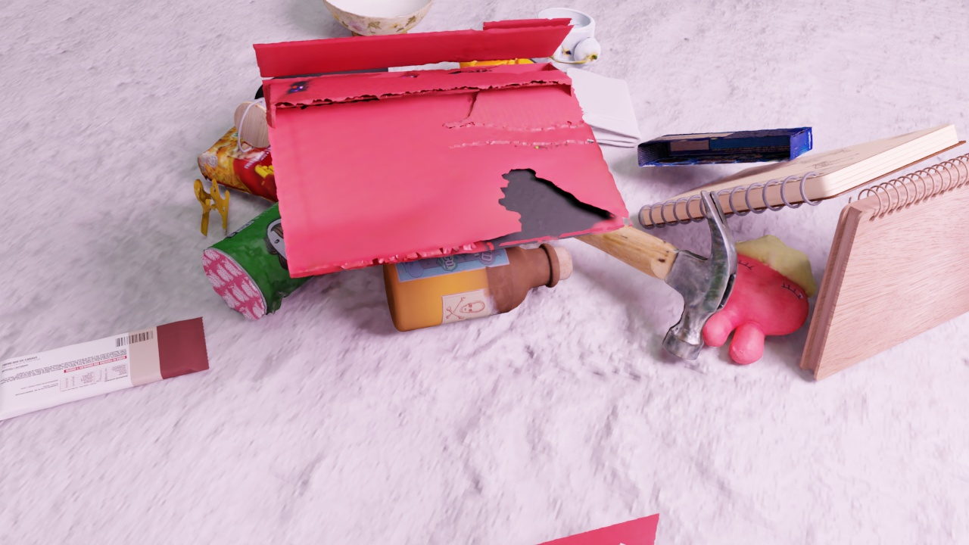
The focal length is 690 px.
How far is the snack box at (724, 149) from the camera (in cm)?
69.5
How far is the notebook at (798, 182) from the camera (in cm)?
61.4
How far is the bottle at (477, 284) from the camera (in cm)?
58.8
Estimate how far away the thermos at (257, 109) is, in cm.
70.2
